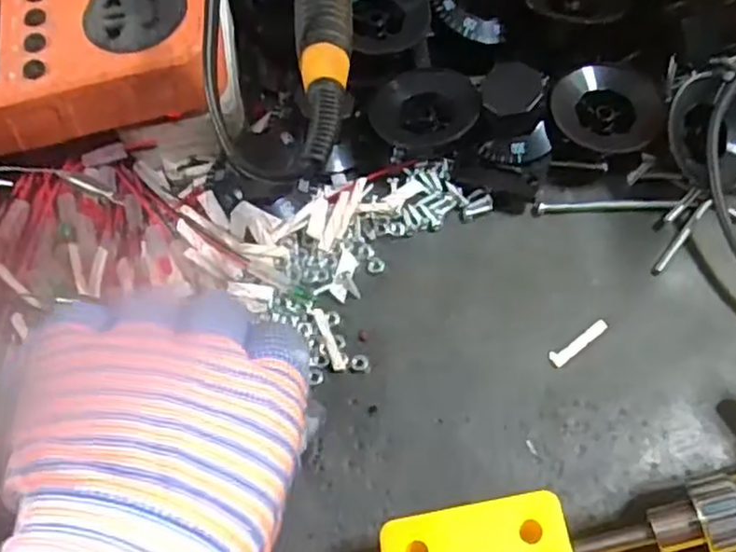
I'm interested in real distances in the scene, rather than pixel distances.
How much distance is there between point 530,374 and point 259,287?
119 millimetres

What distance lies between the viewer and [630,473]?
10.55 inches

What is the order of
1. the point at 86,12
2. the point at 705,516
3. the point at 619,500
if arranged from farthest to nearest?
1. the point at 86,12
2. the point at 619,500
3. the point at 705,516

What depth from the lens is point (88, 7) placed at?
0.299 m

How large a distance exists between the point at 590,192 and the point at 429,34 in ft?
0.350

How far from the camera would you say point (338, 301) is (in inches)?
12.08

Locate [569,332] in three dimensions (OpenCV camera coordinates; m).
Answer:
(0.085, 0.024, 0.293)

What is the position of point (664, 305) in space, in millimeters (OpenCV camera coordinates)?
(126, 13, 295)

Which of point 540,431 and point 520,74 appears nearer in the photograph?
point 540,431

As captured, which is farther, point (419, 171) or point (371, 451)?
point (419, 171)

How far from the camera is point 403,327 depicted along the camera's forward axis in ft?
0.990

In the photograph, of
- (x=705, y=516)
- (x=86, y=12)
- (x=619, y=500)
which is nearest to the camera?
(x=705, y=516)

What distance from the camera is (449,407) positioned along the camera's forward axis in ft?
0.934

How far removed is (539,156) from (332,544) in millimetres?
183

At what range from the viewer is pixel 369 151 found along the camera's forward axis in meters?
0.335

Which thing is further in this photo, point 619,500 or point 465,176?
point 465,176

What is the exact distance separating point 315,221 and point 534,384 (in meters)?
0.118

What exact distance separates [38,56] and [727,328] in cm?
30.2

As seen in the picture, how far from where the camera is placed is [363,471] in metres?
0.278

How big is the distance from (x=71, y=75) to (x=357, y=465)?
0.623ft

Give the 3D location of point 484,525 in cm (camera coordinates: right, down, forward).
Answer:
(3.7, 8.0, 22.5)

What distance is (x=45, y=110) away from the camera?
0.292m

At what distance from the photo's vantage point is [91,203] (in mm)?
321
